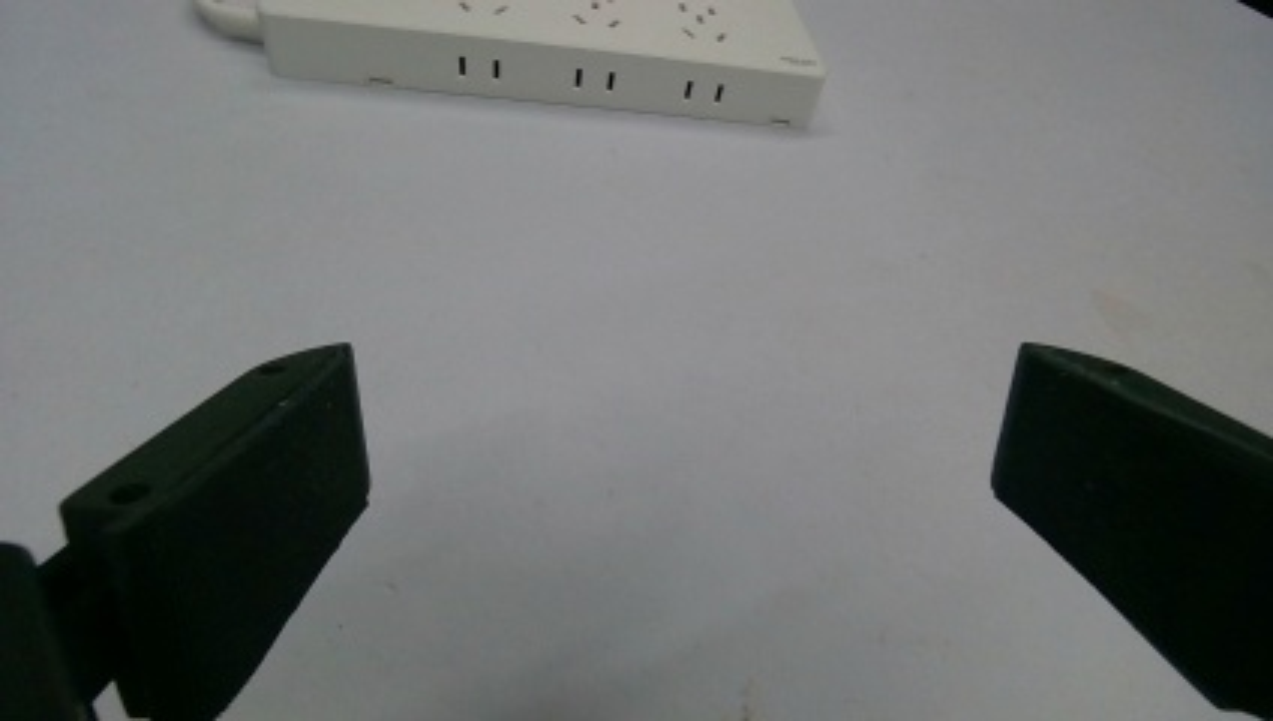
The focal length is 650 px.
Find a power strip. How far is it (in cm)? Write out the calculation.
Location: (553, 49)
Edges: (271, 64), (821, 64)
Size in the image = 821 - 271 = 550 px
Real size: about 20.8 cm
Distance = focal length * real size / size in the image = 650 * 20.8 / 550 = 24.6 cm
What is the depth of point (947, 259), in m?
0.231
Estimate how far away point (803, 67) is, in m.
0.256
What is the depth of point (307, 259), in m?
0.187
